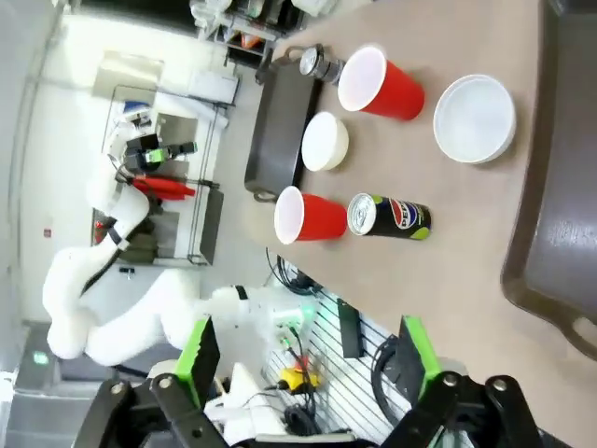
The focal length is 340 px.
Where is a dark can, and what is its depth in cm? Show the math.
Pixel: (374, 215)
Endpoints: (387, 235), (390, 199)
Span in the image = √((390 − 387)² + (235 − 199)²) = 36 px
Real span ≈ 4.5 cm
Depth = focal length × real span ÷ span in the image = 340 × 4.5 ÷ 36 = 42.5 cm
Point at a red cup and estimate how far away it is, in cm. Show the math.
Pixel: (305, 217)
Endpoints: (310, 194), (310, 240)
Span in the image = 240 − 194 = 46 px
Real span ≈ 7.8 cm
Depth = focal length × real span ÷ span in the image = 340 × 7.8 ÷ 46 = 57.7 cm
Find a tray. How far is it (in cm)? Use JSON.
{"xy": [550, 266], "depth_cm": 29.8}
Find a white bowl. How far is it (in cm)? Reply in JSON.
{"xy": [476, 116], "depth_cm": 39.4}
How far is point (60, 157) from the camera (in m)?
2.74
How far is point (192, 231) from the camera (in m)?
3.96
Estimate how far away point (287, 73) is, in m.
0.85
